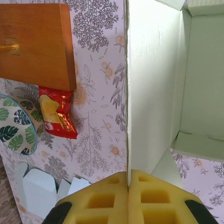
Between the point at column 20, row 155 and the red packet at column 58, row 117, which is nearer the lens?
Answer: red packet at column 58, row 117
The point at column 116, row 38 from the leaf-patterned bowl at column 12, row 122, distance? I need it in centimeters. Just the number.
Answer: 28.1
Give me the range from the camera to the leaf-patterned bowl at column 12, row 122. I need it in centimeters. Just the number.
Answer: 38.4
